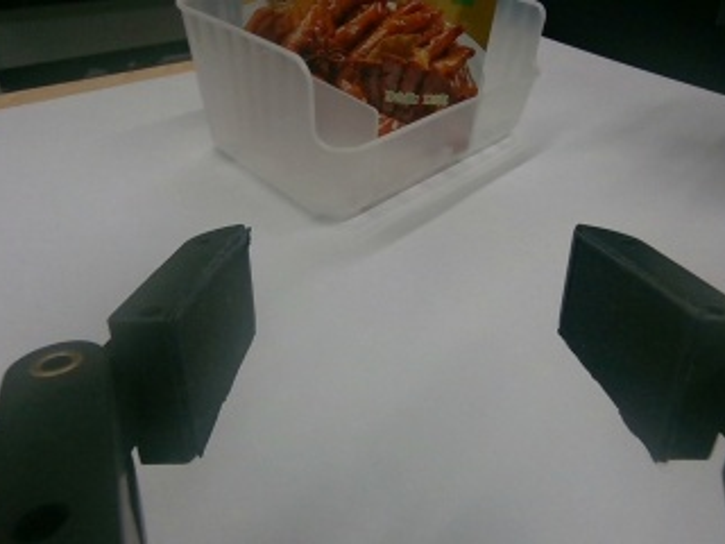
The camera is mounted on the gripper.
nearer the camera? the surface at column 164, row 429 or the surface at column 696, row 479
The surface at column 164, row 429.
How distant is the surface at column 685, row 114 from the surface at column 164, row 429, in centimetres? No need to be exact.
About 57 cm.
How far is the surface at column 320, row 166 from where the picture was taken, in centimetres? No need to be exact.
About 27 cm.
Measure how far the surface at column 320, row 166 and the surface at column 538, row 359 are from each other. I need it in centimetres. No need to be exact.
About 15 cm.
